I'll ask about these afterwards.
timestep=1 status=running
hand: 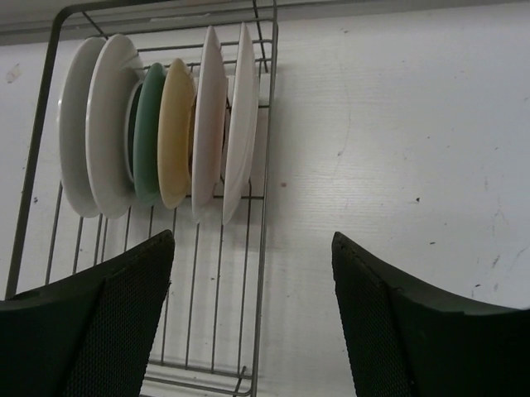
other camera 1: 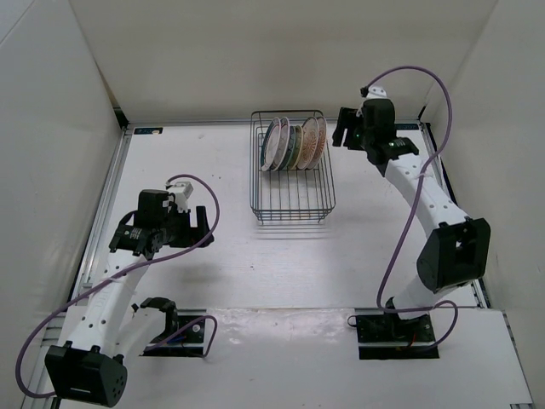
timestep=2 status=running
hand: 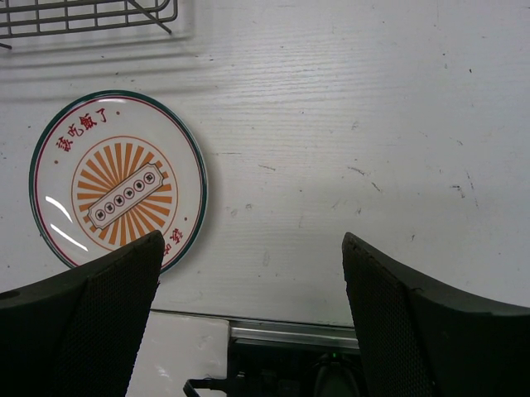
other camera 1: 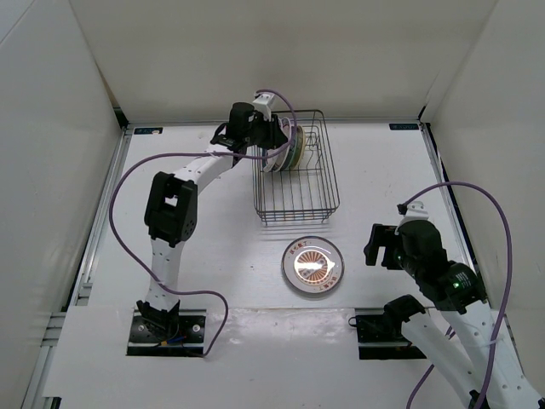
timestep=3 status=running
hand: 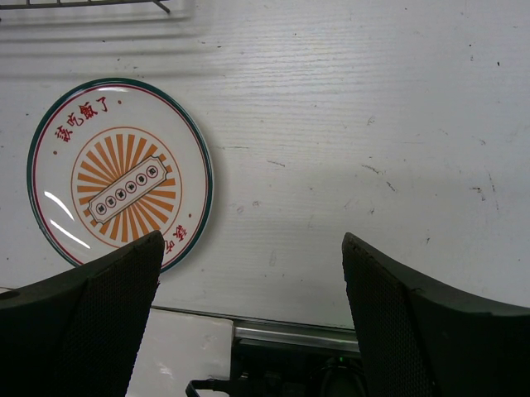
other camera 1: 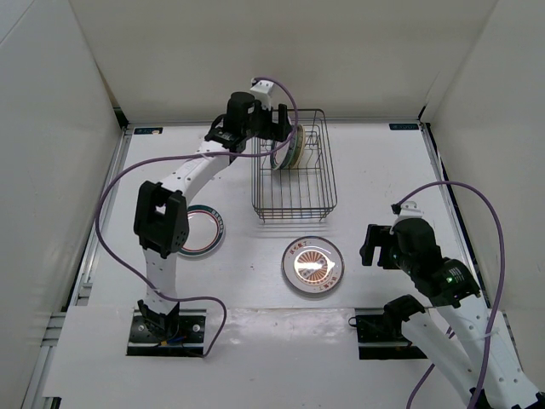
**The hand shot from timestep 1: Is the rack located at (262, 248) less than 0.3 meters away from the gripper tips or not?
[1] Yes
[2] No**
1

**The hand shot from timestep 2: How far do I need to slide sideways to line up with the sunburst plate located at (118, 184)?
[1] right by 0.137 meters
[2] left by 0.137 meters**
2

